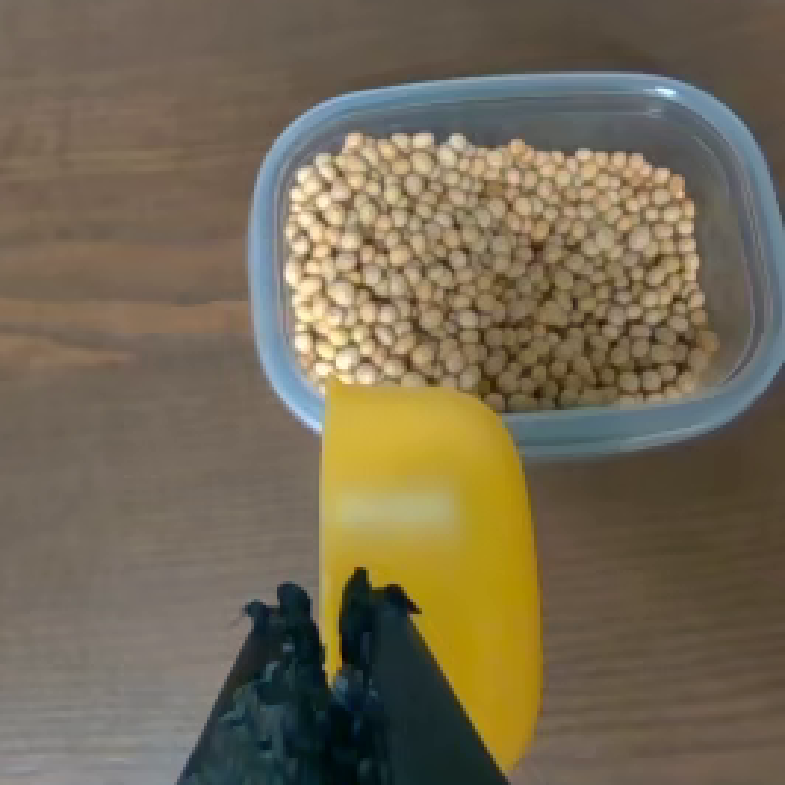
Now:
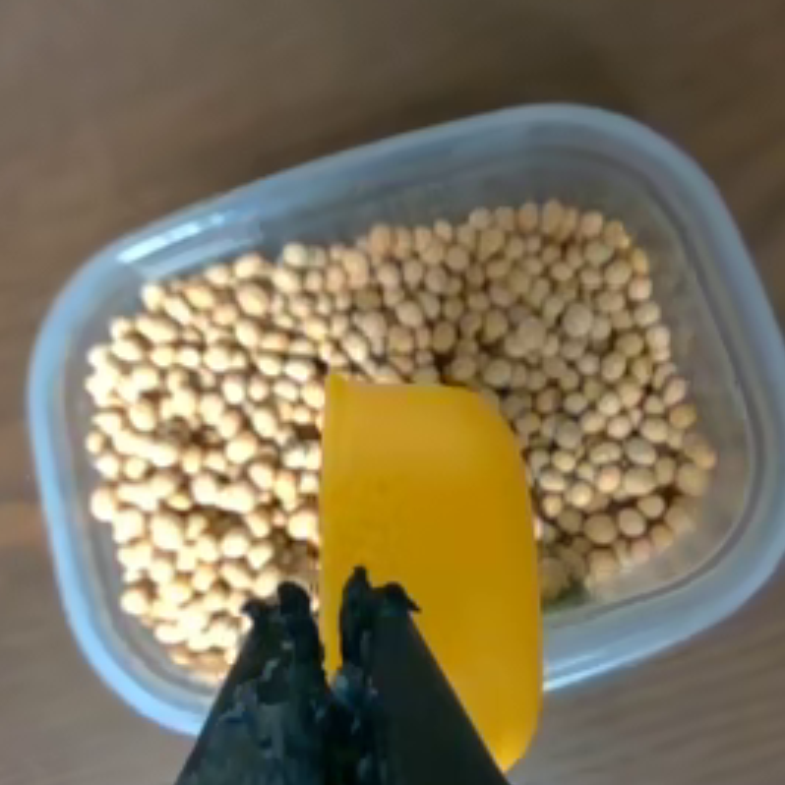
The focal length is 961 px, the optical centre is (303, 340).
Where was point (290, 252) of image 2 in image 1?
[454, 139]
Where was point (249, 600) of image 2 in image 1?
[389, 355]
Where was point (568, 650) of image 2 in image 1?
[609, 424]
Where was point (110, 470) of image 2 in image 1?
[302, 250]
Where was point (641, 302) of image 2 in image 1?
[684, 236]
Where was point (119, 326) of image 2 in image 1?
[322, 157]
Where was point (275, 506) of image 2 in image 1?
[415, 302]
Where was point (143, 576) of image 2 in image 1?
[309, 328]
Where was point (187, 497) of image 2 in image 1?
[359, 275]
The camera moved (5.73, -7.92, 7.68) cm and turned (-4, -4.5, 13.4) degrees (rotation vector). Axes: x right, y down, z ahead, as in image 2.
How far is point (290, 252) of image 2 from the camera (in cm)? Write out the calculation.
In image 1: (454, 139)
Lens distortion: small
Corrected for the turn = (454, 139) rotated by (4, 4.5, -13.4) degrees = (475, 25)
Disparity in y = 25 - 252 = -227 px
Pixels from centre = 25 - 340 = -315 px
Depth = (focal length * move down - pixels from centre * move ahead) / disparity = (961 * (-7.92) - (-315) * 7.68) / (-227) = (-7611.12 - (-2419.2)) / (-227) = -5191.92 / (-227) = 22.9 cm
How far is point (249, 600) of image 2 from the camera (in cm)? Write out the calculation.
In image 1: (389, 355)
Lens distortion: small
Corrected for the turn = (389, 355) rotated by (4, 4.5, -13.4) degrees = (459, 259)
Disparity in y = 259 - 600 = -341 px
Pixels from centre = 259 - 340 = -81 px
Depth = (focal length * move down - pixels from centre * move ahead) / disparity = (961 * (-7.92) - (-81) * 7.68) / (-341) = (-7611.12 - (-622.08)) / (-341) = -6989.04 / (-341) = 20.5 cm
